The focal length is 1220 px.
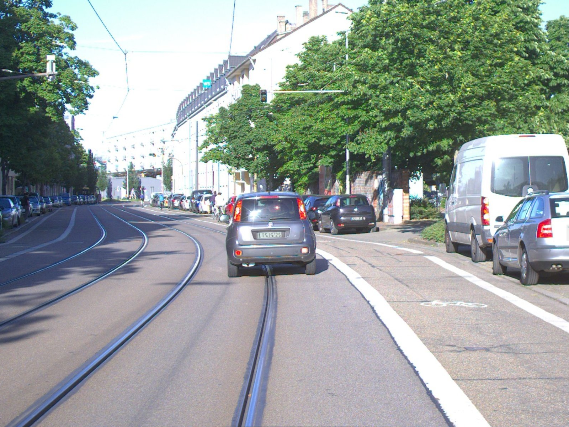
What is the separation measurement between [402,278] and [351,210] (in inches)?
956

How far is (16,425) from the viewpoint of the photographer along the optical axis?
26.5 ft

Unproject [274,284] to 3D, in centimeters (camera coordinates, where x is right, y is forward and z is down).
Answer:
(-17, 2011, 117)

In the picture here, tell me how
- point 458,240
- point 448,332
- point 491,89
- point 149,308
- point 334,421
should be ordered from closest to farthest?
point 334,421 → point 448,332 → point 149,308 → point 458,240 → point 491,89

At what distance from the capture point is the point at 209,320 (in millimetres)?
14573

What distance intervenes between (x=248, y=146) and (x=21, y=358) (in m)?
61.5

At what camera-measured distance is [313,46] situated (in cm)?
7649

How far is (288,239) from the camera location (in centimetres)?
2112

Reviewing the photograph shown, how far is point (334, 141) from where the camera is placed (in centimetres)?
6068

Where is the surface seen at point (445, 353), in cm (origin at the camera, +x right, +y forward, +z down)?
(151, 1142, 130)

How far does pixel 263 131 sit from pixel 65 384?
62.8 m

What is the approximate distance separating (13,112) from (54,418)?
1825 inches

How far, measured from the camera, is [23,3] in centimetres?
5606

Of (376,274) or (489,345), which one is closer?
(489,345)

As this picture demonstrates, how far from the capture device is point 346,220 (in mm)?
44562

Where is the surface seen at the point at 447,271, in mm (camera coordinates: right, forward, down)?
(3009, 22413, 1062)

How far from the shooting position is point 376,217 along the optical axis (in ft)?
147

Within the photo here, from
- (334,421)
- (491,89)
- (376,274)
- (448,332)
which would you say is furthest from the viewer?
(491,89)

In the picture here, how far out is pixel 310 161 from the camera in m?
63.1

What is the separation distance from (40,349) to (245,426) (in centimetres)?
442

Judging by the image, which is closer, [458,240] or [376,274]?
[376,274]

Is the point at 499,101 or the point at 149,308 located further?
the point at 499,101

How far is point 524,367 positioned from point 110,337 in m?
4.61
